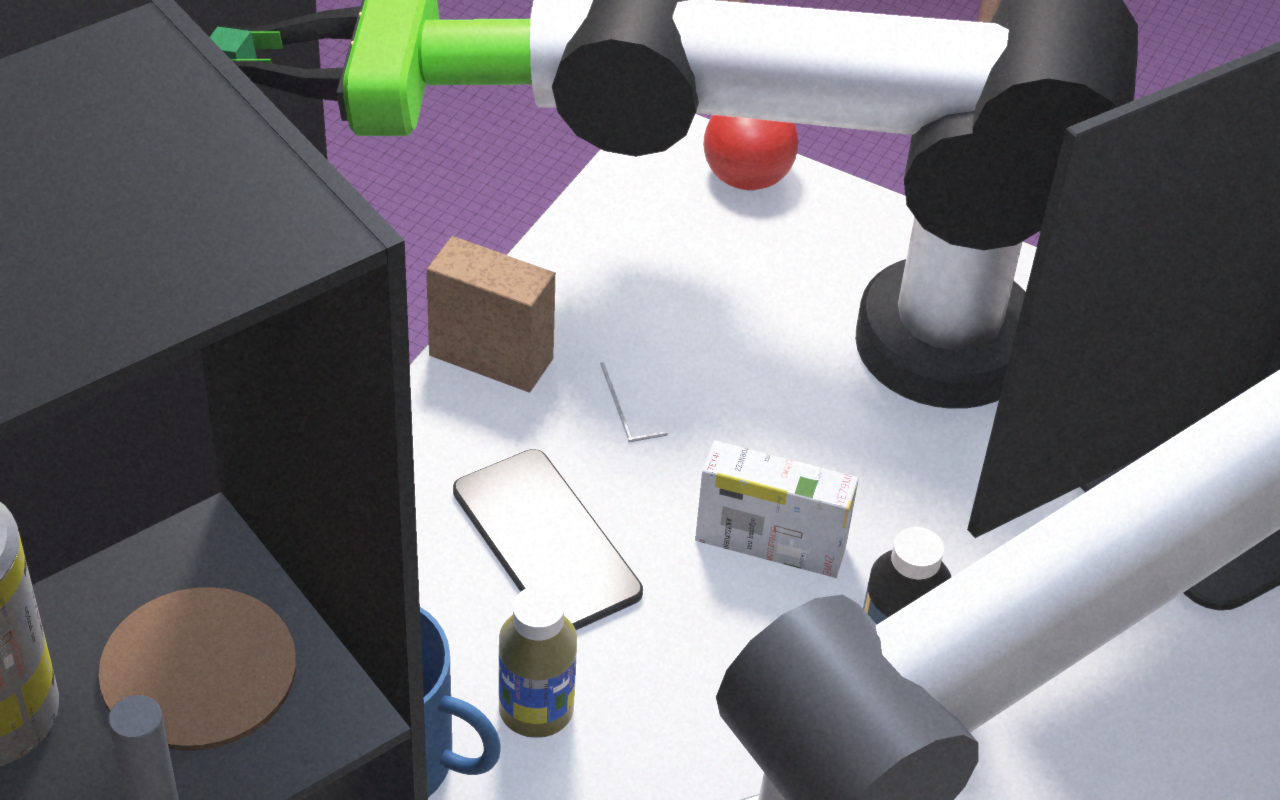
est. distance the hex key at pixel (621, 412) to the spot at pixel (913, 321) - 0.2 m
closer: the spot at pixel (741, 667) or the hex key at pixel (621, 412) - The spot at pixel (741, 667)
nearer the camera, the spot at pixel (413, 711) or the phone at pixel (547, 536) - The spot at pixel (413, 711)
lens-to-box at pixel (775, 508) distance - 1.4 m
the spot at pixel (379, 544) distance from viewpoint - 0.9 m
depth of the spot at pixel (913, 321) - 1.5 m
